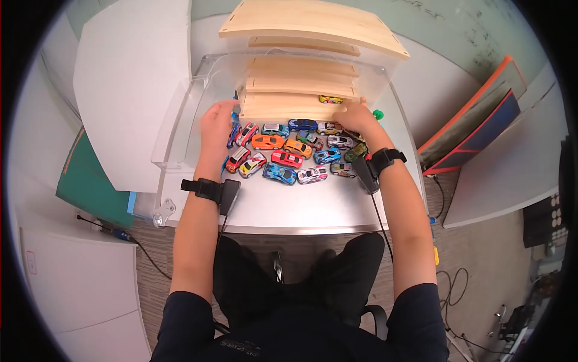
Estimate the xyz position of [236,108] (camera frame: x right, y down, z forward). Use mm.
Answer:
(-136, -186, 431)

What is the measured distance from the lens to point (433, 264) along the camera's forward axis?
0.213m

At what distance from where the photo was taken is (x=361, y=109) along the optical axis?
0.355 m

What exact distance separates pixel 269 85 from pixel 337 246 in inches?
37.63

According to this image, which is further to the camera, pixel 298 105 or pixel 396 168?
pixel 298 105

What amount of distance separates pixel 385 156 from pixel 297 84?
0.283 metres

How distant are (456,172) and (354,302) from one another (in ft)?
5.665

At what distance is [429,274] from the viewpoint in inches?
8.12

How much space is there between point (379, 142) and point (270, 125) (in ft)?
0.789

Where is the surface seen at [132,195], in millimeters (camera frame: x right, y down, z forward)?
(-984, 87, 842)

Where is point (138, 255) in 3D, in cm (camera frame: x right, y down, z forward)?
(-108.4, 52.9, 90.8)

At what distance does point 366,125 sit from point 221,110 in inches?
11.10

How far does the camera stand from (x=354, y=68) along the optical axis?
1.361ft

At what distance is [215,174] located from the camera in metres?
0.334

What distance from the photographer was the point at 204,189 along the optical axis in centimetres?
31.2

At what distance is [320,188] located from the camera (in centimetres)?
40.6

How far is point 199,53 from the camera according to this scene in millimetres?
530

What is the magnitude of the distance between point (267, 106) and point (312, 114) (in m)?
0.118

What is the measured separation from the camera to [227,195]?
1.109 ft
